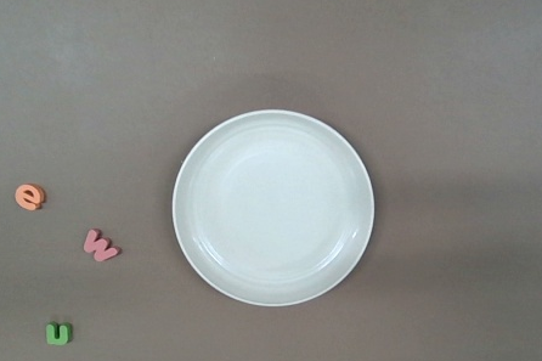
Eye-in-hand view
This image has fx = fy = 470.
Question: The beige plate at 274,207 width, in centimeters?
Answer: ~20.0 cm.

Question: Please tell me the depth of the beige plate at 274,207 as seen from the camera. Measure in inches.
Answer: ~19.0 in.

